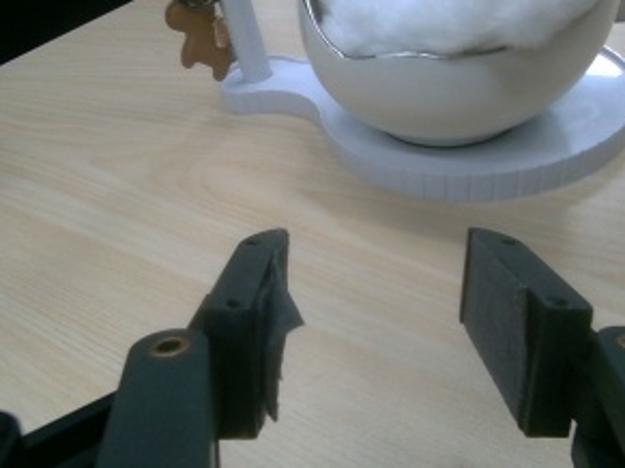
Is point (217, 37) nearer than 400 mm to the camera or not?
1) Yes
2) No
Answer: 1
What's the depth to point (155, 329)?
1) 196 mm
2) 83 mm
3) 127 mm
4) 54 mm
Answer: 1
What's the range from the camera to point (445, 140)?
1) 204 mm
2) 420 mm
3) 48 mm
4) 99 mm
Answer: 1
What is the depth value of point (301, 54)?
1) 361 mm
2) 213 mm
Answer: 1
Please estimate how far point (155, 329) lies from point (353, 366).
1) 24 mm
2) 12 mm
3) 45 mm
4) 86 mm
Answer: 4
What's the distance to point (123, 335) from the camera position?
1) 197 mm
2) 92 mm
3) 43 mm
Answer: 1
